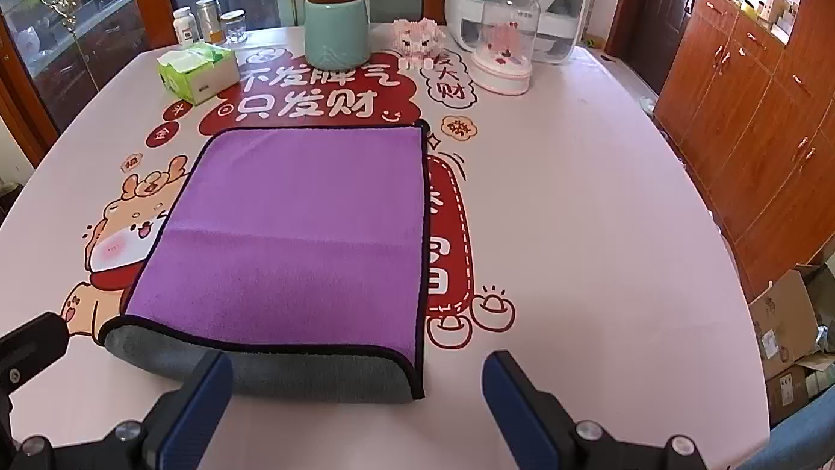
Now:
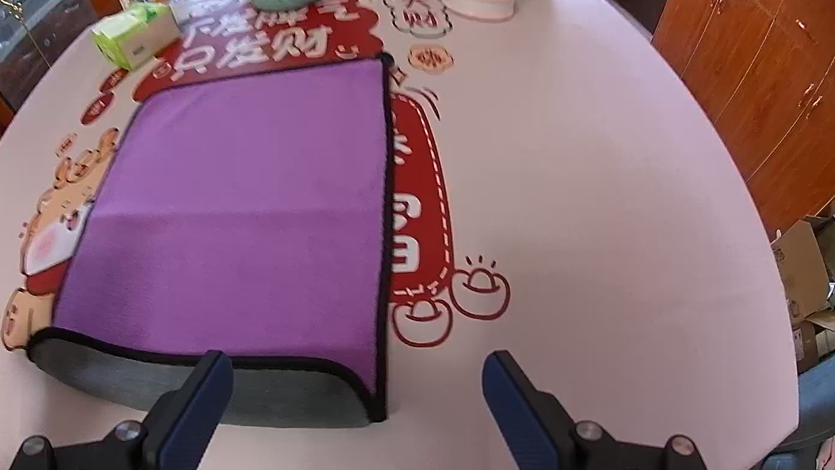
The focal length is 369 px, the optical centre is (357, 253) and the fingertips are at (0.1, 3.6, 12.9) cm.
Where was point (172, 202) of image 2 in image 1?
[247, 226]
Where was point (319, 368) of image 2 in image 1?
[379, 354]
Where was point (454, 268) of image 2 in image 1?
[474, 293]
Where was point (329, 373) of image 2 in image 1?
[386, 358]
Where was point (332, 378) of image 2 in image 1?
[388, 362]
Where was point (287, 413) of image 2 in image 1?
[348, 388]
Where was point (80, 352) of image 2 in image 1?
[157, 339]
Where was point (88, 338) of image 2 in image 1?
[166, 328]
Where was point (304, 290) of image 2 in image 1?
[361, 302]
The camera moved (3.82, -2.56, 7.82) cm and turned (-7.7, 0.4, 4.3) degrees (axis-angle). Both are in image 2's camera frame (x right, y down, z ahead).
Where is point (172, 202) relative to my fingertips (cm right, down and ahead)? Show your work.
In image 1: (247, 226)
Lens distortion: too large to triangulate
Estimated depth ≈ 28.9 cm
Right of the camera ≈ -16.0 cm
Down from the camera ≈ -4.4 cm
Offset = (right, down, depth) − fingertips = (-16.0, -4.4, 28.9) − (0.1, 3.6, 12.9) = (-16.1, -8.0, 16.0) cm
Would closing now pinch that exact spot? no
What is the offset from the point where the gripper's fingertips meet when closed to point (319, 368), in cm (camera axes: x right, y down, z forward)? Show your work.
In image 1: (379, 354)
Lens distortion: small
Corrected for the turn = (379, 354) rotated by (7.7, -0.4, -4.3) degrees = (381, 301)
Shift in y = 301 − 368 = -67 px
Pixels from centre = 301 − 253 = 48 px
Depth = (focal length × move down − pixels from centre × move ahead) / shift = (369 × (-2.56) − 48 × 7.82) / (-67) = (-944.64 − 375.36) / (-67) = -1320 / (-67) = 19.7 cm
Right of the camera ≈ -2.1 cm
Down from the camera ≈ 6.4 cm
Offset = (right, down, depth) − fingertips = (-2.1, 6.4, 19.7) − (0.1, 3.6, 12.9) = (-2.2, 2.8, 6.8) cm
Would closing now pinch that exact spot? no
